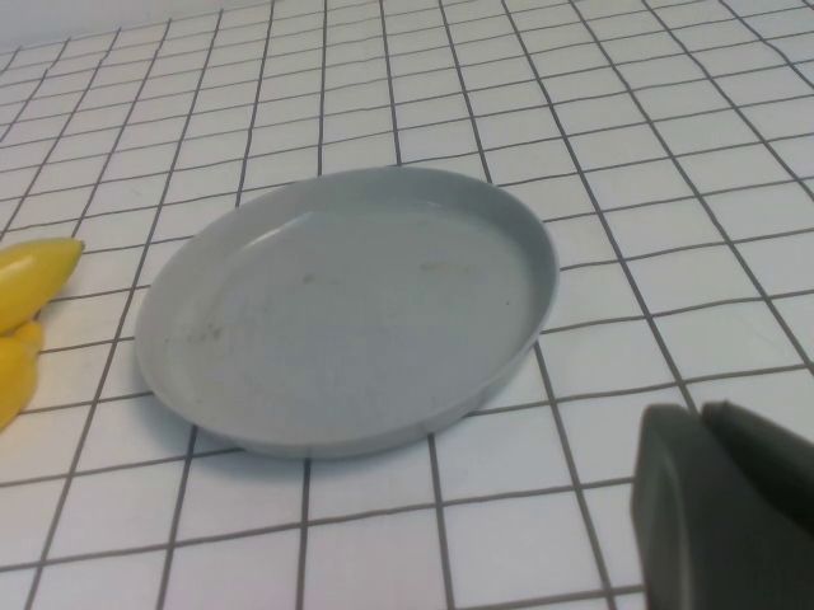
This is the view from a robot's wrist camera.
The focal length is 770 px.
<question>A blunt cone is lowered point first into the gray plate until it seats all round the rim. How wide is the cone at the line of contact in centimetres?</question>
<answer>18 centimeters</answer>
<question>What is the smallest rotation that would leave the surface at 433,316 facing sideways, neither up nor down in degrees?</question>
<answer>89 deg</answer>
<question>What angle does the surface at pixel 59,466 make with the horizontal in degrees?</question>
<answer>0 deg</answer>
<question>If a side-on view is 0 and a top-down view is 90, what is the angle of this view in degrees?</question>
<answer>40 deg</answer>
